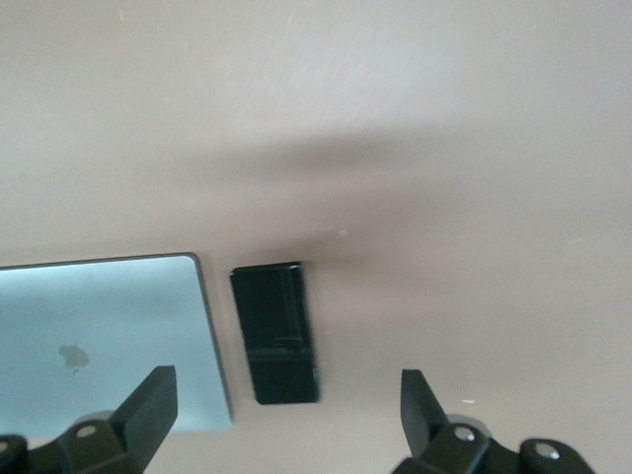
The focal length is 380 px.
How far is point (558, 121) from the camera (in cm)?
32.0
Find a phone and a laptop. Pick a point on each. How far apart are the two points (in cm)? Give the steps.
Phone: at (275, 335), depth: about 38.9 cm
Laptop: at (100, 337), depth: about 40.0 cm
Difference in the image plane: about 18.6 cm
Depth difference = 40.0 - 38.9 = 1.1 cm
Distance = sqrt(difference in the image plane^2 + depth difference^2) = sqrt(18.6^2 + 1.1^2) = 18.6 cm
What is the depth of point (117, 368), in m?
0.411
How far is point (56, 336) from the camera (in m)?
0.403
